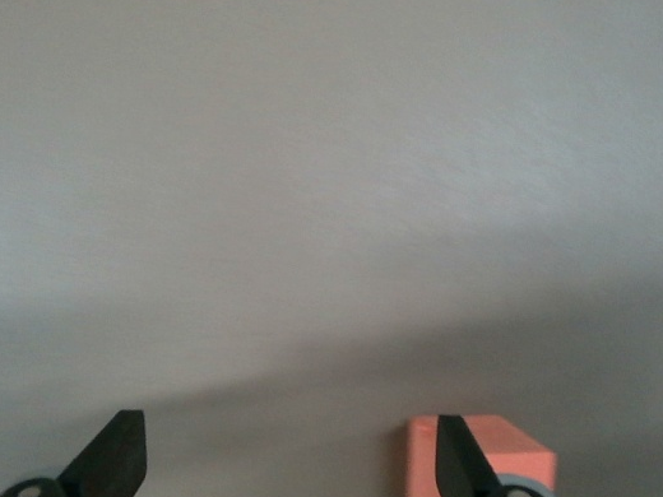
(1) What is the distance between the camera and pixel (536, 128)? A rough figure will do.
Solution: 13 inches
(2) What's the 3D distance pixel (4, 249) to pixel (151, 379)? A rough figure will do.
Solution: 4 inches
(3) Estimate how far from the lens pixel (4, 249) is. A rough figure will do.
Solution: 11 inches
(4) So how far away from us is pixel (151, 379) in this picture? A rough figure will do.
Solution: 11 inches
(5) Distance of pixel (211, 212) from the lens? A rough figure will do.
Solution: 11 inches
(6) What's the range from the camera to pixel (445, 382)? A rough figure will do.
Solution: 12 inches
